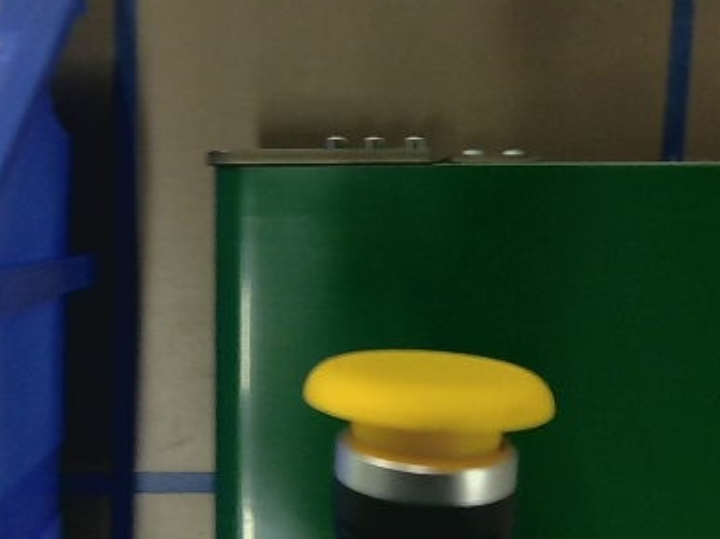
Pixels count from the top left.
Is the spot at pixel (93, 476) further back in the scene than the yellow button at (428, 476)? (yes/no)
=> yes
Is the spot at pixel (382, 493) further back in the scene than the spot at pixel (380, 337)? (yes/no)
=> no
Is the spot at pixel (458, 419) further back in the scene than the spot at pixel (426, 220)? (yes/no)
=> no
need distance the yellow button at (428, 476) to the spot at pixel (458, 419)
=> 1.1 cm
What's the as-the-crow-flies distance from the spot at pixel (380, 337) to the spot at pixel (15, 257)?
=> 13.0 cm
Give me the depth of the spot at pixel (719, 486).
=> 32.2 cm
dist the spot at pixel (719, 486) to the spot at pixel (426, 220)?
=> 14.8 cm
